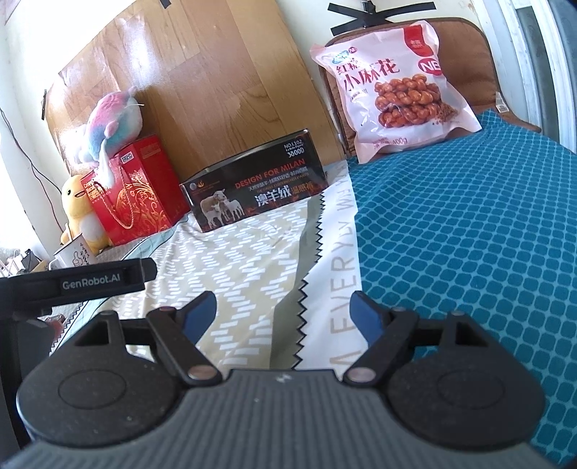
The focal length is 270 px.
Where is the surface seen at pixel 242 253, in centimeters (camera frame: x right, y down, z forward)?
(-4.2, 2.1, 28.3)

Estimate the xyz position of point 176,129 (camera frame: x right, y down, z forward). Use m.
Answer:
(-0.229, -0.226, 0.519)

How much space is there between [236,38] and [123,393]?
0.54m

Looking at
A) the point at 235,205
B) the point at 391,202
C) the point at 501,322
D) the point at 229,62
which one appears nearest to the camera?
the point at 501,322

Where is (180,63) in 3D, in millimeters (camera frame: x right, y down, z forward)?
(-207, -347, 440)

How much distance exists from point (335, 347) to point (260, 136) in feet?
1.52

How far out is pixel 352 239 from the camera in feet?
0.69

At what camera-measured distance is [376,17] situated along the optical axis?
0.35 m

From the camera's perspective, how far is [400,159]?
1.027 feet

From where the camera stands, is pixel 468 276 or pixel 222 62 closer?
pixel 468 276

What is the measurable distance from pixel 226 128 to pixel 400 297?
1.553 ft

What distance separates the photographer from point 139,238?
0.52 metres

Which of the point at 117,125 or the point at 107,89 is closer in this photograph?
the point at 117,125

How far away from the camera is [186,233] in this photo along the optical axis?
0.41 meters

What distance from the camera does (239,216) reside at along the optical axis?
1.248ft

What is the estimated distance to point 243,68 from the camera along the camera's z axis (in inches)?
16.95

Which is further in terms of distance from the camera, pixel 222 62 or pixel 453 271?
pixel 222 62

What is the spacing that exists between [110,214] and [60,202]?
399mm

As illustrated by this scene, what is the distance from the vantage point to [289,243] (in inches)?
10.15

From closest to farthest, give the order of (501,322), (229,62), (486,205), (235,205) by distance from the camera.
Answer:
(501,322), (486,205), (235,205), (229,62)

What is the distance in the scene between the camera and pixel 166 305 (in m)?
0.25

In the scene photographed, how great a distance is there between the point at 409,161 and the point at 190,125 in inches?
16.99

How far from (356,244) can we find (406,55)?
1.112 ft
